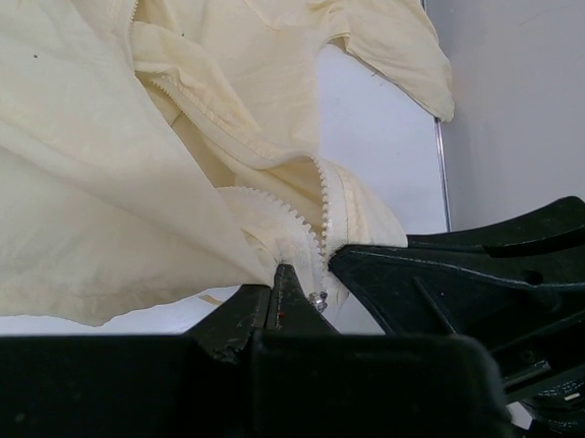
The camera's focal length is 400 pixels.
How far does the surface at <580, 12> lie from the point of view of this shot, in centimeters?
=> Around 50.4 centimeters.
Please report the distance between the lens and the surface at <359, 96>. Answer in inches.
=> 19.4 inches or so.
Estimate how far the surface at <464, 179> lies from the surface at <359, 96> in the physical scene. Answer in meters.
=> I'd say 0.275 meters.
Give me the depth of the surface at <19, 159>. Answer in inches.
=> 8.3 inches, roughly.
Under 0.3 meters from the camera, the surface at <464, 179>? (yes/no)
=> no
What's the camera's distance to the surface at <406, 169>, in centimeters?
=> That's 54.5 centimeters.
